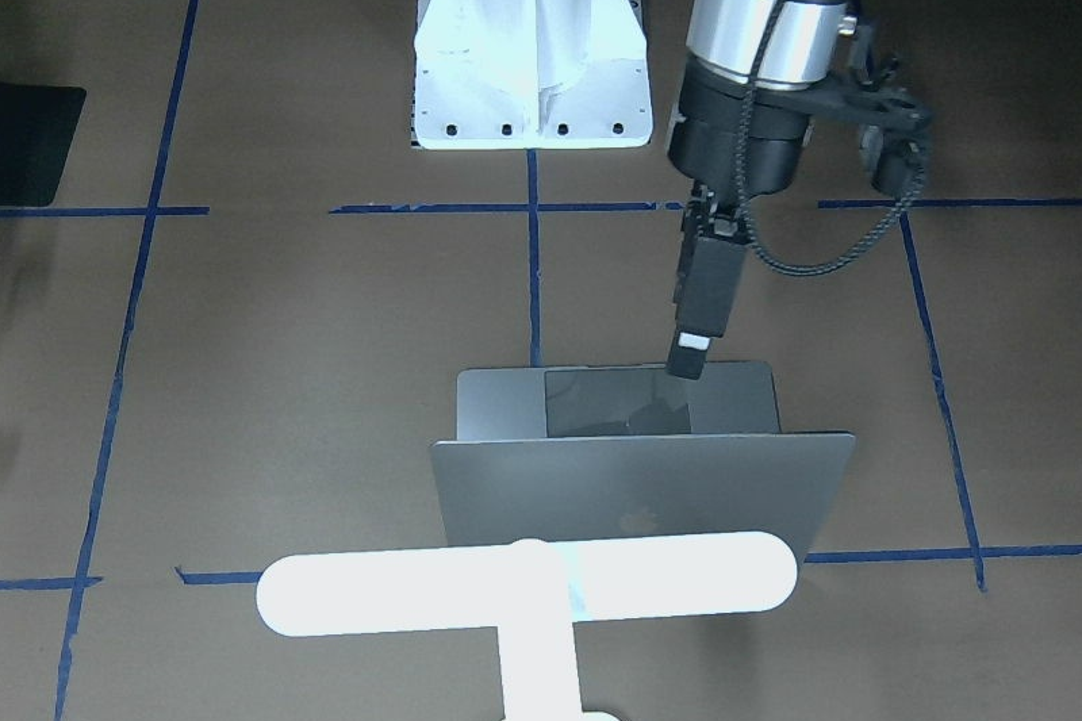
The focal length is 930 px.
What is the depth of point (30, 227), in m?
0.961
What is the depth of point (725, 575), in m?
0.482
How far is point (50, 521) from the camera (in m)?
0.836
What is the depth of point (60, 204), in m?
0.971
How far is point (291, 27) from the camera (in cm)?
108.6
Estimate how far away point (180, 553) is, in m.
0.826
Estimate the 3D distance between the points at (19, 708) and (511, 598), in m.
0.548
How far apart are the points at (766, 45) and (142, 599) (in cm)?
67.8
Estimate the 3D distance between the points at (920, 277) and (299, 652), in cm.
71.6
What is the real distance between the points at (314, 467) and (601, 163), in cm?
45.4
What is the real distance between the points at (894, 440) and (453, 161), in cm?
55.2
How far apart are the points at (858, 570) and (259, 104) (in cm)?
80.8
